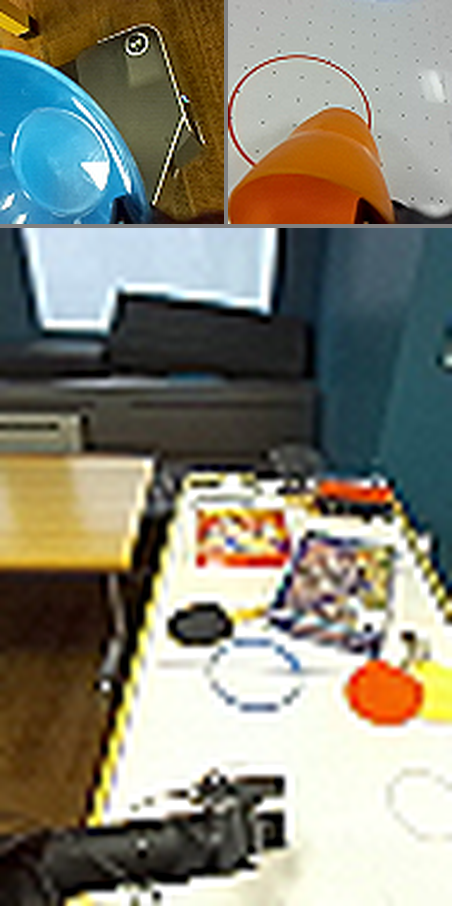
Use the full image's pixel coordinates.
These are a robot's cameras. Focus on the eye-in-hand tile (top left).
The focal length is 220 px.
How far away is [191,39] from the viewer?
2.446 feet

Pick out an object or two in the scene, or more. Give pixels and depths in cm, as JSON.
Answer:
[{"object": "blue bowl", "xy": [17, 148], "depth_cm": 18.9}]

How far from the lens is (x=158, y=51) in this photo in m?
0.498

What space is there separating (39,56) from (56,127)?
2.897ft

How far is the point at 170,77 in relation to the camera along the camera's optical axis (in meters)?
0.478

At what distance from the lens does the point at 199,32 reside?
739 millimetres

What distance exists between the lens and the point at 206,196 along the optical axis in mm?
730

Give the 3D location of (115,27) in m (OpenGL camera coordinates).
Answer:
(0.013, 0.329, -0.839)

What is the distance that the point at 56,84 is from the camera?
142mm

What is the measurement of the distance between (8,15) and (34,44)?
0.183m

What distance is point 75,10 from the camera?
0.904 meters

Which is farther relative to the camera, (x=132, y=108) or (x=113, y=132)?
(x=132, y=108)

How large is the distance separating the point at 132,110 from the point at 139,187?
1.277ft

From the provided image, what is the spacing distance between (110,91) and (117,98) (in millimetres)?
27

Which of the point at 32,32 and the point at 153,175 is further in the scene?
the point at 32,32

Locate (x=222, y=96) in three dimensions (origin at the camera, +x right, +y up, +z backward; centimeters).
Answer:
(35.3, 5.0, -71.5)

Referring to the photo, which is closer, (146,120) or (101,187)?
(101,187)

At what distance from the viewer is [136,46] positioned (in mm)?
511
